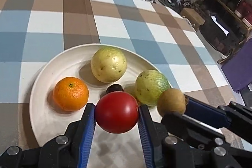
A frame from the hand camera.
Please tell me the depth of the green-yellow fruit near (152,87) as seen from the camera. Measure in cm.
Its depth is about 20.4 cm.

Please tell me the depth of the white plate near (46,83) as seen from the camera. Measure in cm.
Its depth is about 18.8 cm.

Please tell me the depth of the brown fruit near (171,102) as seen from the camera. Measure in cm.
Its depth is about 12.7 cm.

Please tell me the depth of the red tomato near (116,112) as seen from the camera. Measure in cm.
Its depth is about 10.9 cm.

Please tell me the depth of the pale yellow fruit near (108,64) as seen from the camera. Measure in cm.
Its depth is about 20.2 cm.

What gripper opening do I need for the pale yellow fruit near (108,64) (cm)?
It measures about 4.8 cm.

